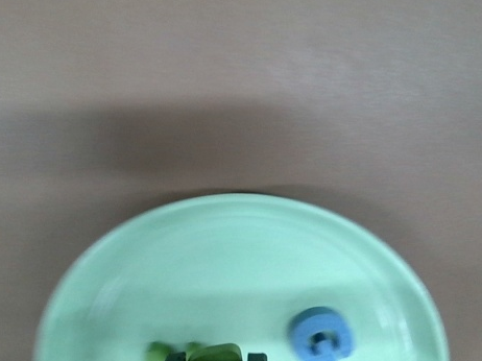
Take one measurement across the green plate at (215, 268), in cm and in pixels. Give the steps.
Physical span ≈ 18.0 cm
Edge pixels: (51, 297), (444, 331)
Apparent span = √((444 − 51)² + (331 − 297)²) = 394 px
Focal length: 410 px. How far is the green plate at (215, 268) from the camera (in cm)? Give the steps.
Distance from the camera = focal length × physical span / apparent span = 410 × 18.0 / 394 = 18.7 cm
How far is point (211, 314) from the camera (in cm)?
21.0
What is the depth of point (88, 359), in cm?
21.1
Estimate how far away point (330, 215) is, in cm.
17.4
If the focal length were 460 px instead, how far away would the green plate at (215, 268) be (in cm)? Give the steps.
Distance from the camera = focal length × physical span / apparent span = 460 × 18.0 / 394 = 21.0 cm
